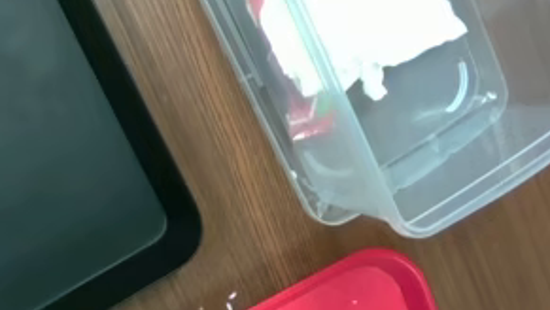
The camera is three hundred seventy-two millimetres above the table.
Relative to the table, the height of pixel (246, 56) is zero millimetres.
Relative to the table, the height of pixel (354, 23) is twenty-four millimetres.
